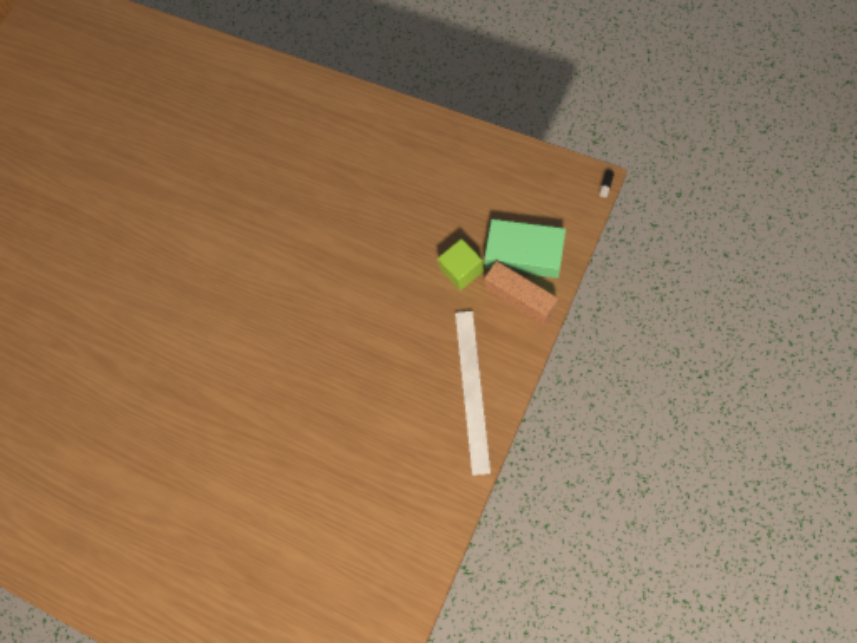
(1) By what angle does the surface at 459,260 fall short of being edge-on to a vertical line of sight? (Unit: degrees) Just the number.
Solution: 90
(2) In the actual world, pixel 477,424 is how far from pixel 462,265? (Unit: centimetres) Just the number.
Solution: 23.3
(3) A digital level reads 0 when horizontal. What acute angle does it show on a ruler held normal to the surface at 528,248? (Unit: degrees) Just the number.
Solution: 90
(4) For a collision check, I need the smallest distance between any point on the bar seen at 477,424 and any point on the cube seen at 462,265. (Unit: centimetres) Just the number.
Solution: 3.7
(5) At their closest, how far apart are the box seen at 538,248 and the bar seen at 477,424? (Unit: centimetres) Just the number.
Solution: 7.4
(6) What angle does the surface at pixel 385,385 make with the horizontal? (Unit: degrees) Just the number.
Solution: 0
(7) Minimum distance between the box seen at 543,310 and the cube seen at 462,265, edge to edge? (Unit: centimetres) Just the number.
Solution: 1.8
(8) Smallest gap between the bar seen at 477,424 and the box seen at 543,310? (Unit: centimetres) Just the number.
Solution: 4.2
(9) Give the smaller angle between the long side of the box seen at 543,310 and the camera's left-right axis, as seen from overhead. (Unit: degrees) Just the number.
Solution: 35
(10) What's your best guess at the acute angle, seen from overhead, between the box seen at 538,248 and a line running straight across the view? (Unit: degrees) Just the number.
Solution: 11
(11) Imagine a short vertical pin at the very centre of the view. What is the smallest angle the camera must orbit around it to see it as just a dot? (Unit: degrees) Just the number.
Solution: 19
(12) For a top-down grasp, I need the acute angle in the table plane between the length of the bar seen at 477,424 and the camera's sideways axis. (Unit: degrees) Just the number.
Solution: 85
